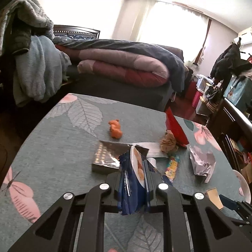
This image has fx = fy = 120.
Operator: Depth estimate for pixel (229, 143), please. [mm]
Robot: Roughly 717 mm from the viewpoint.
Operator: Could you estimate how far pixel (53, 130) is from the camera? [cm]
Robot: It's about 23.0 cm away.
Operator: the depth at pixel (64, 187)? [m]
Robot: The camera is 0.146 m from pixel (64, 187).
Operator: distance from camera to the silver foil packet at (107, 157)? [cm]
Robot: That's 18.6 cm.
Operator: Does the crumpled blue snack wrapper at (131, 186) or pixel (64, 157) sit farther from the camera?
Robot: Pixel (64, 157).
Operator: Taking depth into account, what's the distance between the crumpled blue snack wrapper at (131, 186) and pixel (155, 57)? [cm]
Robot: They're about 59.9 cm apart.
